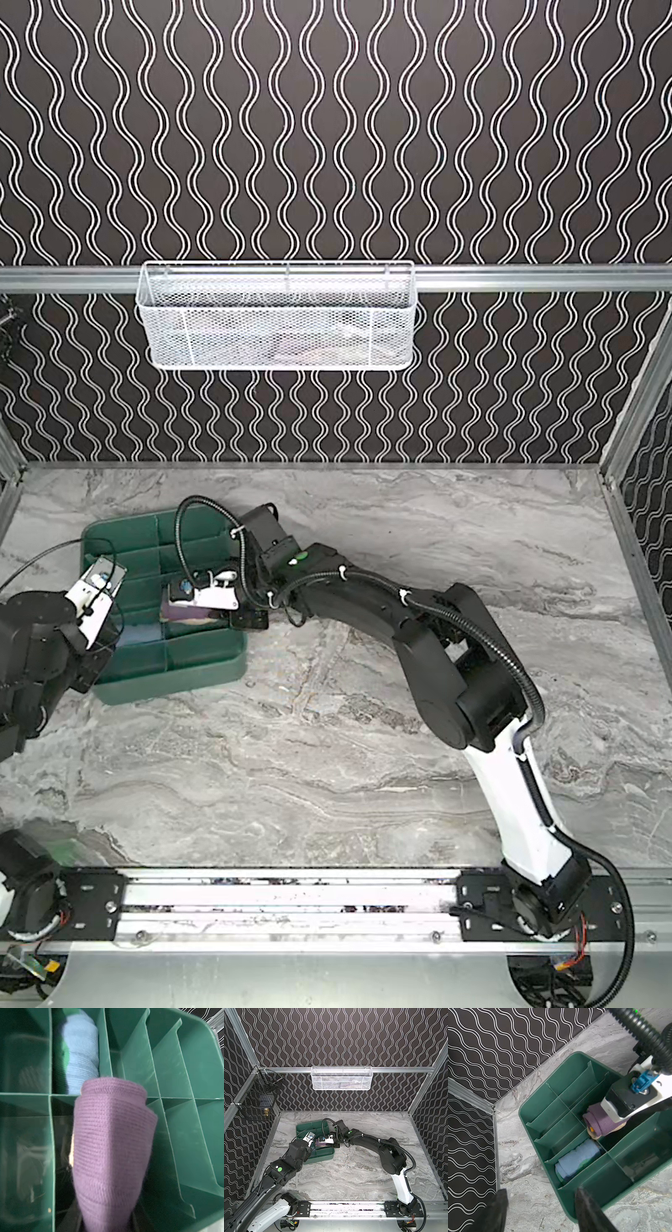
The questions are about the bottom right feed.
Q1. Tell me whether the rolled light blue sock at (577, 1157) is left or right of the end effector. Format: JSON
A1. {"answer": "right"}

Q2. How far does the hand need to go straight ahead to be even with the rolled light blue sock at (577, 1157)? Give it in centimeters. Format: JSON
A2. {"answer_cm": 15.9}

